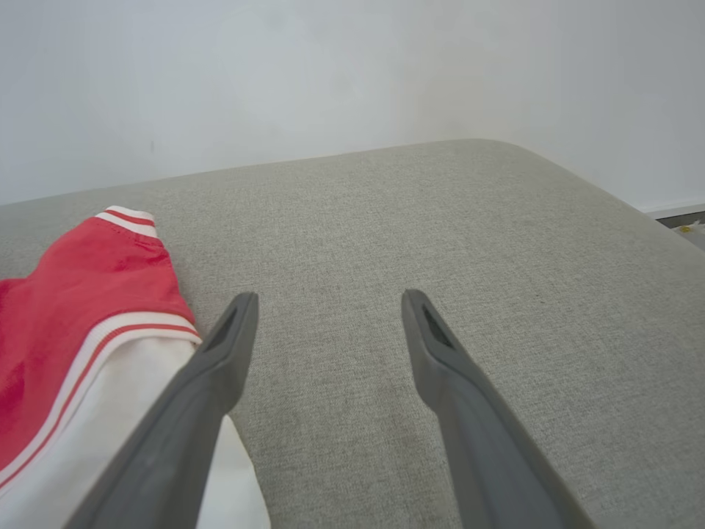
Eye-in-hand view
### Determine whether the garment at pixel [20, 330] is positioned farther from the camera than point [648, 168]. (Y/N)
N

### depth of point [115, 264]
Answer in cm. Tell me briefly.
Point [115, 264] is at a depth of 18 cm.

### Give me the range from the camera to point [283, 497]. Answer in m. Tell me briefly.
From the lens, point [283, 497] is about 0.13 m away.

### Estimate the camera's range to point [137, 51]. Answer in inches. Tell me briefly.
Point [137, 51] lies at roughly 19 in from the camera.

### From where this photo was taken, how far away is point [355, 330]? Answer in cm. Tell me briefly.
From the viewpoint of this photo, point [355, 330] is 19 cm away.

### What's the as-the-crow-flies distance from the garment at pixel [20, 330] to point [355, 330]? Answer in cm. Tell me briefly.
The direct distance between the garment at pixel [20, 330] and point [355, 330] works out to 16 cm.

